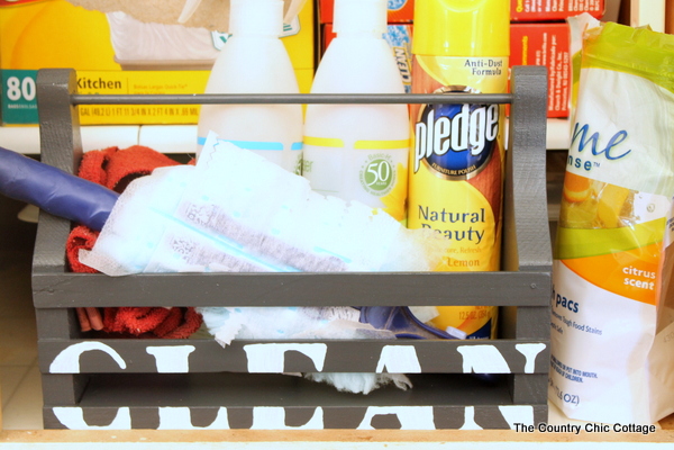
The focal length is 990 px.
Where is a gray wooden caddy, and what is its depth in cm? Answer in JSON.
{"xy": [257, 368], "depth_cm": 64.2}
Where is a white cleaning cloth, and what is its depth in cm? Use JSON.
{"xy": [248, 225], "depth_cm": 64.0}
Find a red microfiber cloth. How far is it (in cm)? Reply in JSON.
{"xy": [85, 237], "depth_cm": 63.4}
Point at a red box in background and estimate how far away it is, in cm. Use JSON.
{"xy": [546, 55], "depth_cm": 80.3}
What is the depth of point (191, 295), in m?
0.628
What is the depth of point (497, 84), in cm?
67.1
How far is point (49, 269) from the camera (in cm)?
62.9
